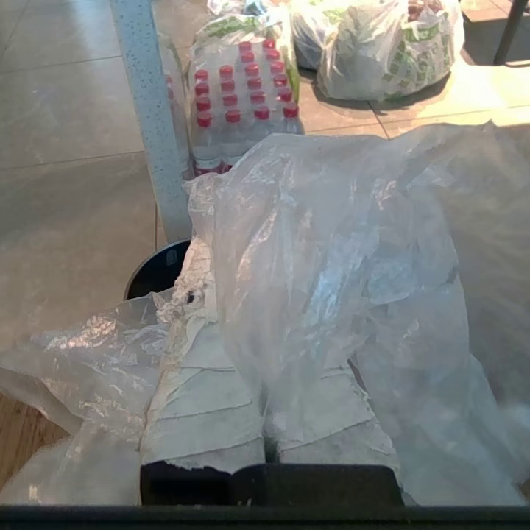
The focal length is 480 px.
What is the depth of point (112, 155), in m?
1.306
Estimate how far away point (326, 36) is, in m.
1.389
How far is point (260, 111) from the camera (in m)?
1.008
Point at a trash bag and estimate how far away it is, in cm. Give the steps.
Pixel: (390, 41)
Endpoints: (304, 50), (459, 50)
Size in pixels = 459 - 304 = 155 px
True size ≈ 42.8 cm
Distance = focal length * true size / size in pixels = 480 * 42.8 / 155 = 132.5 cm
